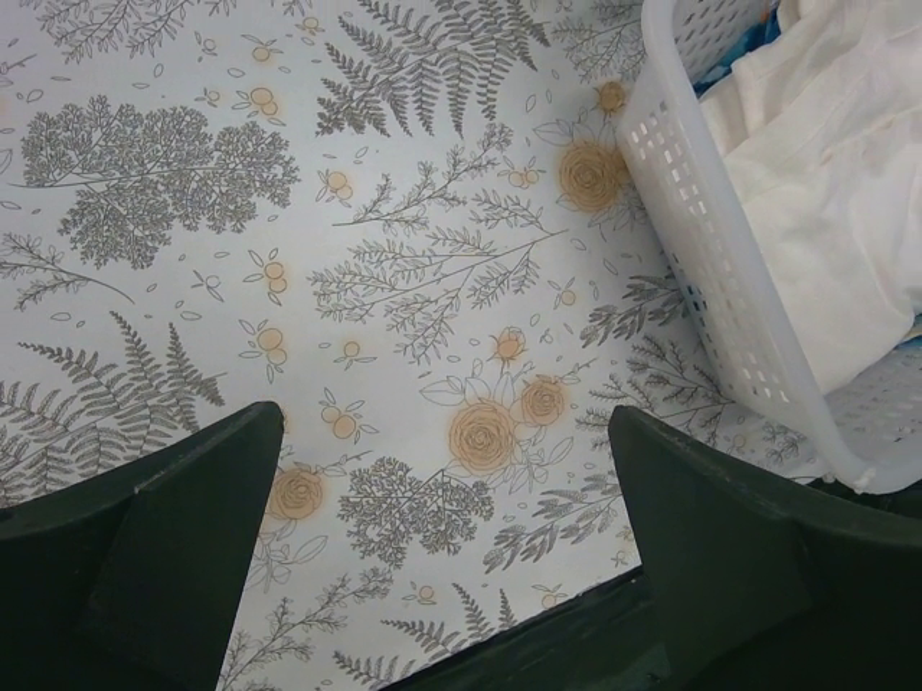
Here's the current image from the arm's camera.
What lateral correction lines the TCP up with the white basket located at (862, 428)? 21.5 centimeters right
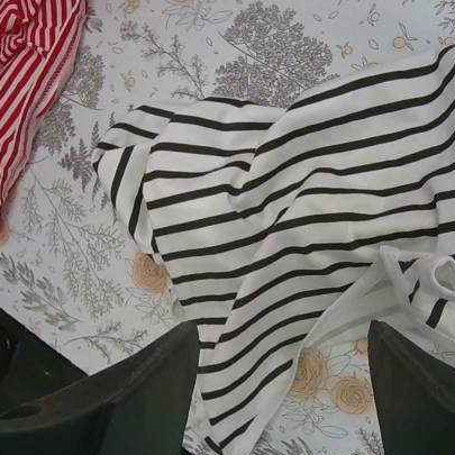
What lateral correction lines the TCP up with the red-and-white striped garment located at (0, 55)? 25.8 centimeters left
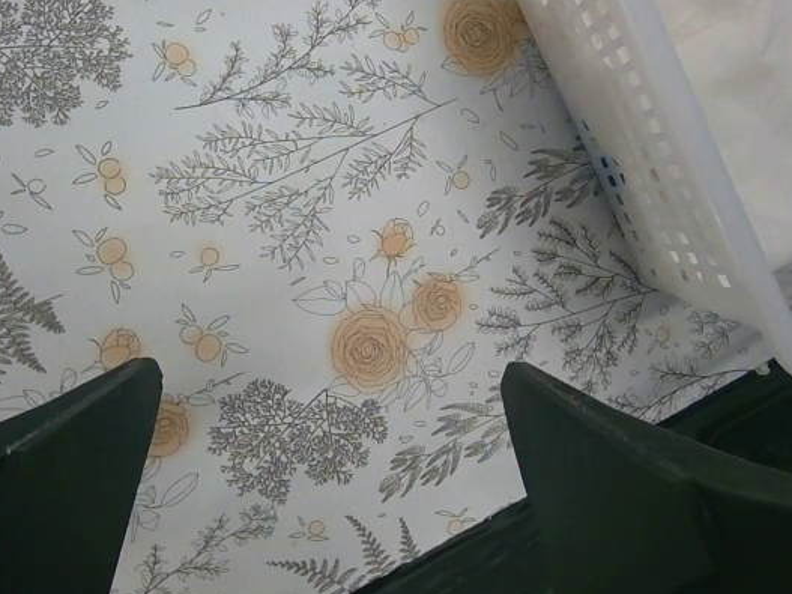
What lateral correction lines the TCP up with the white basket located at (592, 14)? 10.6 centimeters right
